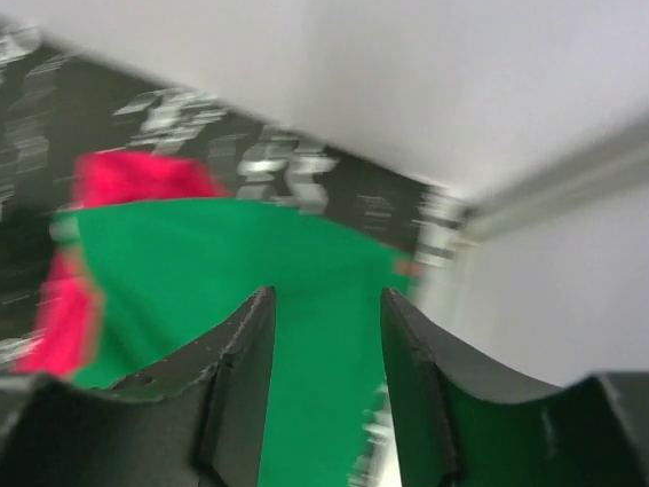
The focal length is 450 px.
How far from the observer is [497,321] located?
35.2 cm

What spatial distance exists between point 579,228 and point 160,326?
282 mm

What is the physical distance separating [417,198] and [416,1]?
20.5 centimetres

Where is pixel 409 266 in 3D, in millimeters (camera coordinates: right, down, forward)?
(75, 20, 396)

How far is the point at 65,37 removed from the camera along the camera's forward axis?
1.148ft

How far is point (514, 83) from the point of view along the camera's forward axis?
26.1 cm

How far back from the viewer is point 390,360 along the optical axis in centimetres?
12.3

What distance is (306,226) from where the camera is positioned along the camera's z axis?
0.304 m

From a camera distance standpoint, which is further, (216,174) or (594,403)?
(216,174)

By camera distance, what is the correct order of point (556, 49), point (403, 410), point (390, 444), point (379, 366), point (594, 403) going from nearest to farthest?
point (594, 403) → point (403, 410) → point (556, 49) → point (379, 366) → point (390, 444)

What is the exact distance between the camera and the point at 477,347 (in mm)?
369

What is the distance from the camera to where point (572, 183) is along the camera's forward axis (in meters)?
0.302

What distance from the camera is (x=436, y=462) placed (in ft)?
0.238

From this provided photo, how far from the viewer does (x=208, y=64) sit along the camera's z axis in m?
0.331

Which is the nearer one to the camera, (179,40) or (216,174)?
(179,40)

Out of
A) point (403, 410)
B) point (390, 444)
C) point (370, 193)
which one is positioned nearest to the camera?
point (403, 410)

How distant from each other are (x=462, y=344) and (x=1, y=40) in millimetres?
422

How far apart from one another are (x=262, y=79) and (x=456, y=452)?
1.031ft

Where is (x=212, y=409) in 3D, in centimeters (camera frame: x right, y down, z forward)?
(-1.8, 2.7, 7.3)

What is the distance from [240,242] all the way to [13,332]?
0.573 ft

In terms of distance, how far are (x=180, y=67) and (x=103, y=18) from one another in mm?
58

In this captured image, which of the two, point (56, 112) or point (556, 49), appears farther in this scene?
point (56, 112)

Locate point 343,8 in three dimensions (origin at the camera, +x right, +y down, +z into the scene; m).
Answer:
(0.011, -0.129, 0.243)
